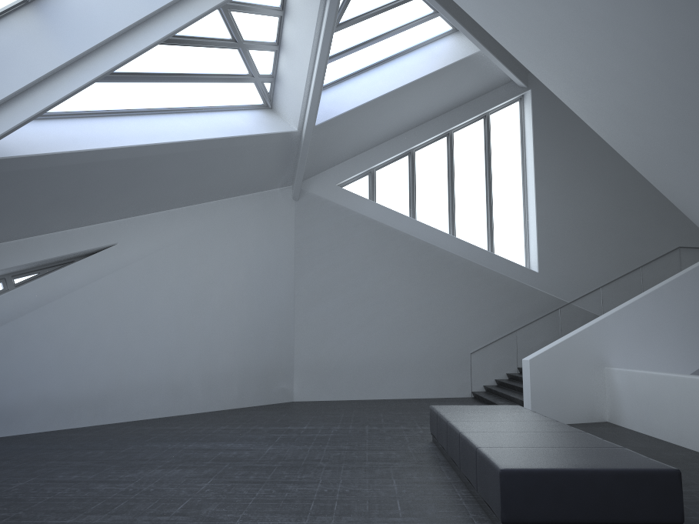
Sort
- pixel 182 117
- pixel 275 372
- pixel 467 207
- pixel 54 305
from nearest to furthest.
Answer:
pixel 54 305 < pixel 182 117 < pixel 275 372 < pixel 467 207

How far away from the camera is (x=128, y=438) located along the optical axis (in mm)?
11504

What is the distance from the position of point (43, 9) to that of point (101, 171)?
340 cm

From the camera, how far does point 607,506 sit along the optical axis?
5.61 meters

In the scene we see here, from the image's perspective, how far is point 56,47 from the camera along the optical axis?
10.4m

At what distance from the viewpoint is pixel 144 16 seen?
11030 millimetres

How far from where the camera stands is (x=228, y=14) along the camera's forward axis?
558 inches

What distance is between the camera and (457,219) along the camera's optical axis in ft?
69.4

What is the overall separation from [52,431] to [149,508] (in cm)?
683

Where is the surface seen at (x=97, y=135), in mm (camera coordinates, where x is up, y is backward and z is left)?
(2406, -12869, 4782)

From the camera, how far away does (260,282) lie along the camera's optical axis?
17794 mm

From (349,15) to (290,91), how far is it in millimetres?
2443

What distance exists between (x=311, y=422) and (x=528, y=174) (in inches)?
464

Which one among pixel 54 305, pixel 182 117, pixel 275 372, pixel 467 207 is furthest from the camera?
pixel 467 207

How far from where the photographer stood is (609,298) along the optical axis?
21517 millimetres

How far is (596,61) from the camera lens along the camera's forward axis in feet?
37.2

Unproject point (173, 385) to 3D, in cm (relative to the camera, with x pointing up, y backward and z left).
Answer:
(-272, -1508, 389)

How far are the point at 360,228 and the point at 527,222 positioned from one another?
5.71m

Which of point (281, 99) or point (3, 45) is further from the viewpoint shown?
point (281, 99)

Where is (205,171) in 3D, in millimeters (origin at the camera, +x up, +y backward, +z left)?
(2078, -15567, 3293)

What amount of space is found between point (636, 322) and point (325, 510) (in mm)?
10093

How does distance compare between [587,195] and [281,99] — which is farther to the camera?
[587,195]

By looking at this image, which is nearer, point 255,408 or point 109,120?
point 109,120
